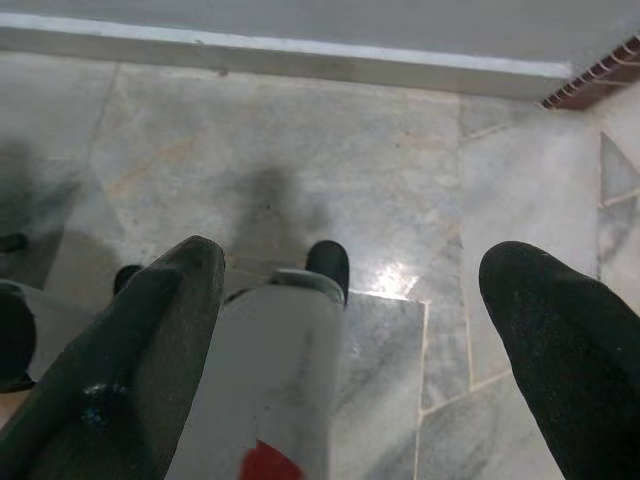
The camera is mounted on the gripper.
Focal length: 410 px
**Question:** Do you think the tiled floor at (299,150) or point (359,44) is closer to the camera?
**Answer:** Point (359,44), by the look of it.

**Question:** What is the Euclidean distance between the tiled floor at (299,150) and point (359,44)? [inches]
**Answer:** Close to 7.0 inches.

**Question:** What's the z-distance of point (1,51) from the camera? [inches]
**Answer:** Close to 26.0 inches.

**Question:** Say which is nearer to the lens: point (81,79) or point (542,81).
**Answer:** Point (542,81).

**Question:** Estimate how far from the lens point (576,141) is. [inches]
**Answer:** It's 24.4 inches away.

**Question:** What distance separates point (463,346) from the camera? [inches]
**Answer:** Close to 24.1 inches.

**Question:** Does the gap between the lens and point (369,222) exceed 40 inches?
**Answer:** No

